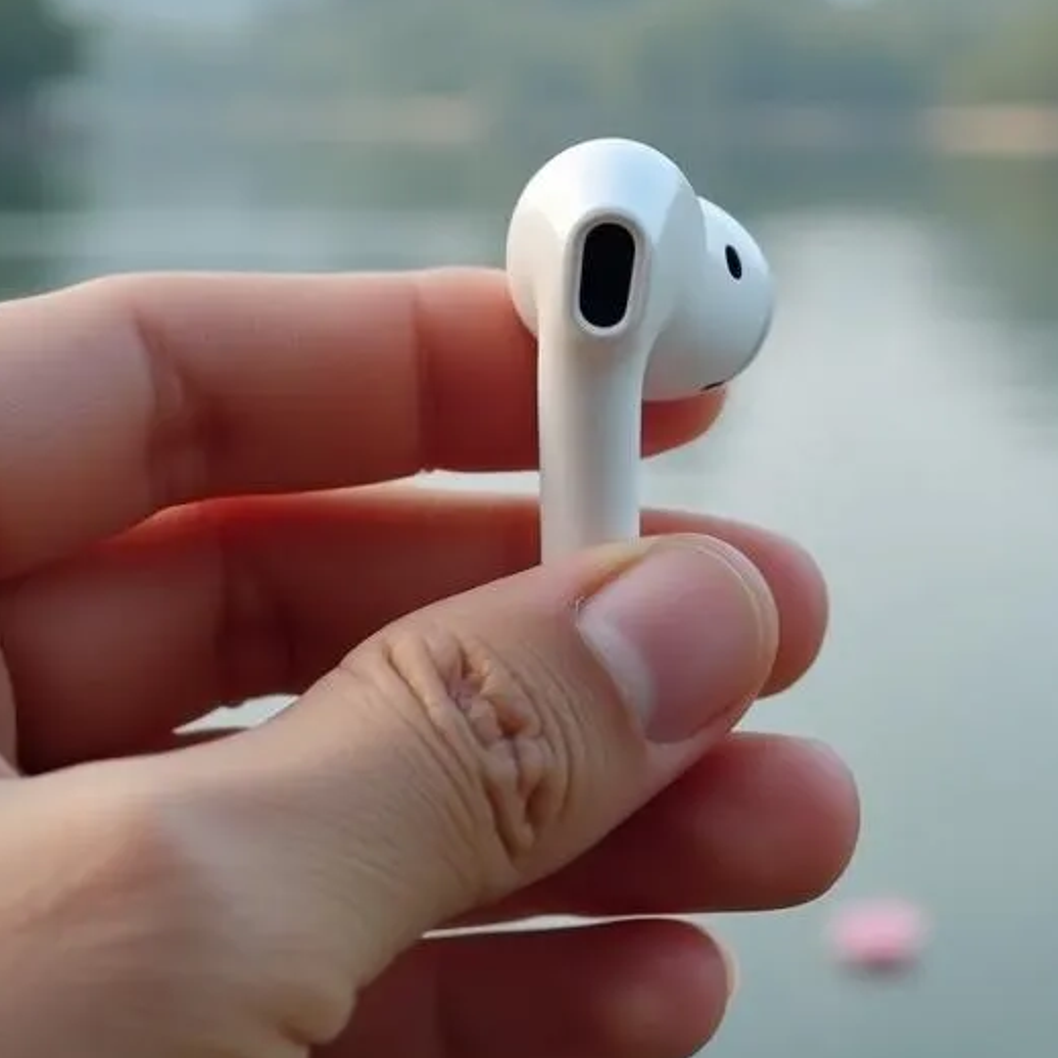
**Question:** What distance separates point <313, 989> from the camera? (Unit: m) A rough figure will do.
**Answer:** 0.19 m

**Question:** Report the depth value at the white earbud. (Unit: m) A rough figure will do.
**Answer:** 0.22 m

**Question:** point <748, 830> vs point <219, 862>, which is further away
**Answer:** Point <748, 830>

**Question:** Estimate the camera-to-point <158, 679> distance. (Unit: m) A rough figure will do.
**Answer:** 0.25 m

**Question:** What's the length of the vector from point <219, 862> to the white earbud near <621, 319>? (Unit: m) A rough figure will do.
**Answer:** 0.05 m

